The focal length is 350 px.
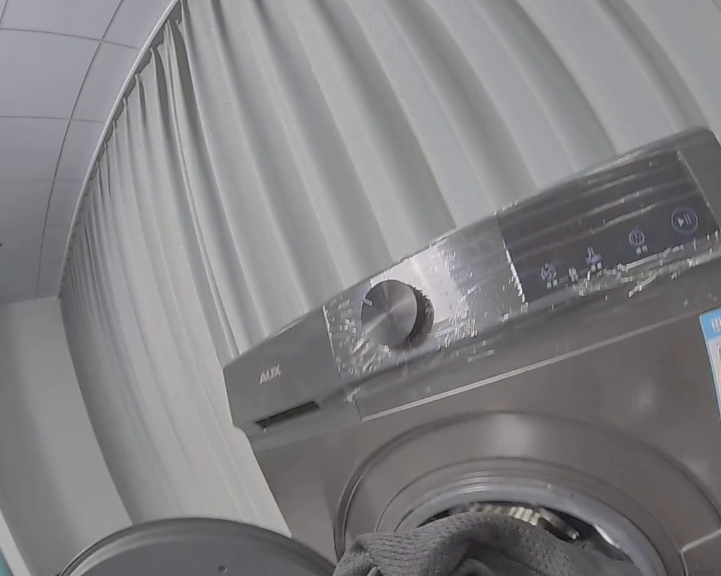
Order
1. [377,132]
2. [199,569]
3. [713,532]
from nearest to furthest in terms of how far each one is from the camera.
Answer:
[713,532] < [199,569] < [377,132]

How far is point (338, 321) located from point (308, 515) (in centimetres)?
26.9

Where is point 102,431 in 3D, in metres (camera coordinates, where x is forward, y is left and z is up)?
(2.968, 2.668, -1.278)

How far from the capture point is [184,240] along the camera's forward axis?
1.493m

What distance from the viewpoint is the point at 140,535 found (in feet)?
0.977

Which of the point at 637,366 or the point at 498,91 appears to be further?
the point at 498,91

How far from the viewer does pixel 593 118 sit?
65.6cm

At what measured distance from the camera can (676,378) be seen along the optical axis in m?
0.187

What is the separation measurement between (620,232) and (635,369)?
102 millimetres

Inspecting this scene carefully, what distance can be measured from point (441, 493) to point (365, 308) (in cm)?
19.8

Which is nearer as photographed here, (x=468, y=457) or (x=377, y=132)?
(x=468, y=457)

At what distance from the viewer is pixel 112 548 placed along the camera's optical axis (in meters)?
0.281

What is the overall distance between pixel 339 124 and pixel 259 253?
48.7 cm

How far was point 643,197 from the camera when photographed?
206 mm

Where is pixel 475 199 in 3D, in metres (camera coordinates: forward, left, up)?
(0.789, -0.256, 0.212)

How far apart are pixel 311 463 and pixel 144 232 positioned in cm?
186.2

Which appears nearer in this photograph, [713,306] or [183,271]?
[713,306]

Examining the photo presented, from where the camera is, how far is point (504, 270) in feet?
0.857

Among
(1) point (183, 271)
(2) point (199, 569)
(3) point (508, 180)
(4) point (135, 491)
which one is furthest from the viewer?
(4) point (135, 491)

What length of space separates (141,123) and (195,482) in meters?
2.048

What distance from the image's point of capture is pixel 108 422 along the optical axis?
2752 millimetres

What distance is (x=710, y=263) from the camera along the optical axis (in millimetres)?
175

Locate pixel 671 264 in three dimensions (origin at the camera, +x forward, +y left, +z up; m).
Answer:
(0.188, -0.209, 0.029)
